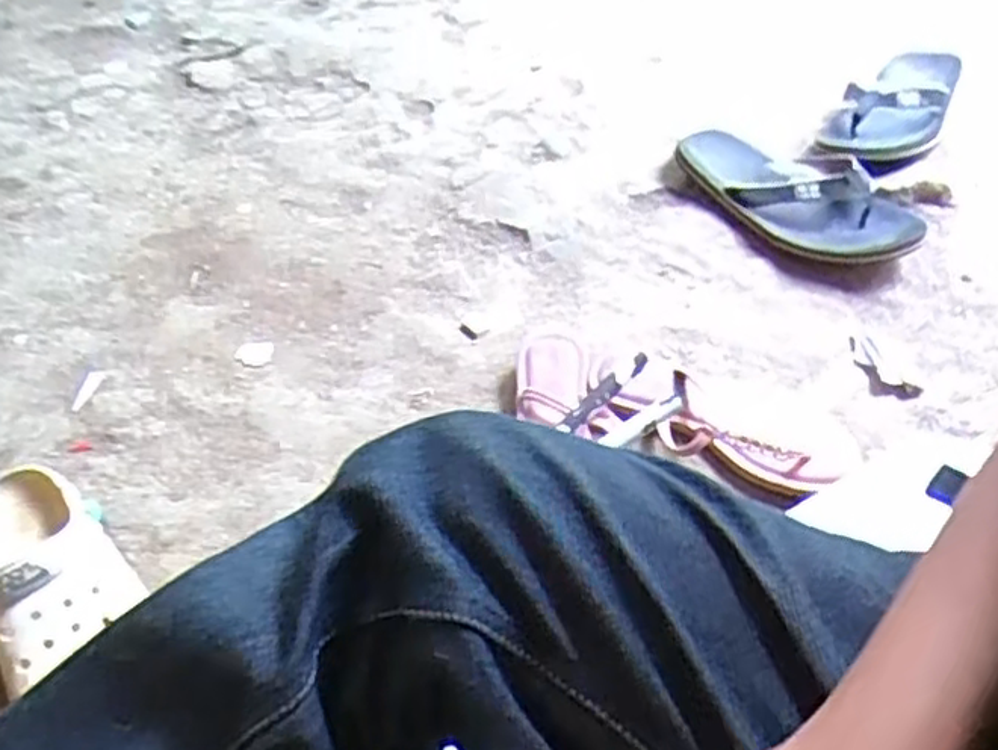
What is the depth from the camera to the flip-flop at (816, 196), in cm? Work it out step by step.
Edges: (685, 174), (926, 223)
True span parallel to the image plane ≈ 24.7 cm
Apparent span = √((926 − 685)² + (223 − 174)²) = 246 px
Focal length ≈ 950 px
Depth = focal length × true span / apparent span = 950 × 24.7 / 246 = 95.4 cm
